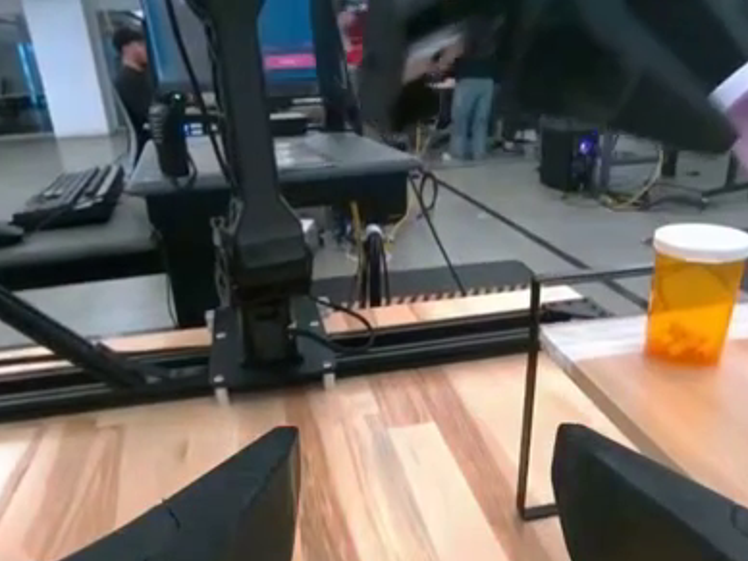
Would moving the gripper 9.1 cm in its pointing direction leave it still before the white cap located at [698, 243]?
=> Yes.
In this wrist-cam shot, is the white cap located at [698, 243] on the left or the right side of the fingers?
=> Right.
